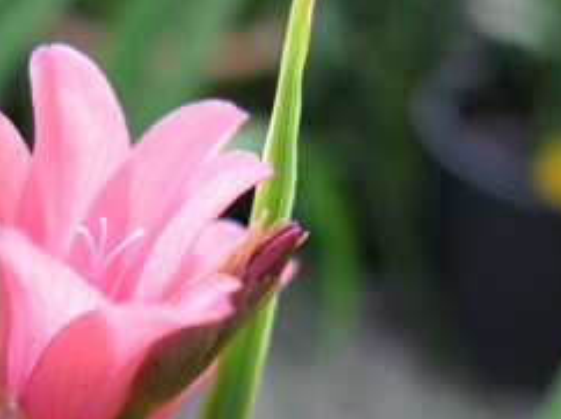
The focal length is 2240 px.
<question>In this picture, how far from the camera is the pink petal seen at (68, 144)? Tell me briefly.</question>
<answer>Estimated at 225mm.</answer>
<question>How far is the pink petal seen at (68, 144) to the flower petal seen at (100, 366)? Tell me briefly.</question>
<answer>Roughly 24mm in a straight line.</answer>
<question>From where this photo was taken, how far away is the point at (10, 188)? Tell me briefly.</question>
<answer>The point at (10, 188) sits about 220mm away.</answer>
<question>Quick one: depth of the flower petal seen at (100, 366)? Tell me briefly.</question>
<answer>About 218mm.</answer>
